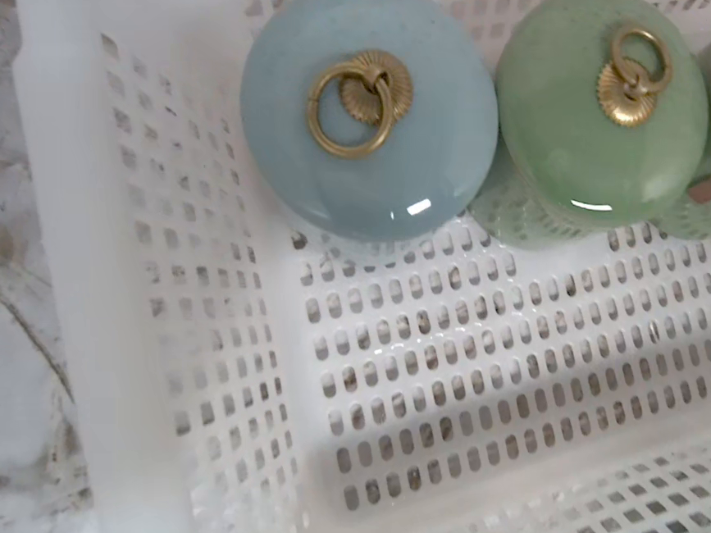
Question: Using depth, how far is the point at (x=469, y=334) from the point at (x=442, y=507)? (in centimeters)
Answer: Around 7 centimeters, point to point.

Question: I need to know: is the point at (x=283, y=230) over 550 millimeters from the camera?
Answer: No

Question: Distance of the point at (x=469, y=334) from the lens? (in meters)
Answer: About 0.25 meters from the camera.

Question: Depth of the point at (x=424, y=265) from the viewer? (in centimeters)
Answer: It's about 26 centimeters away.

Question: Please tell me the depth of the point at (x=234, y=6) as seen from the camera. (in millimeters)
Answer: Close to 220 millimeters.

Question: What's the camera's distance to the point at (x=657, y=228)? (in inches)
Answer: About 10 inches from the camera.

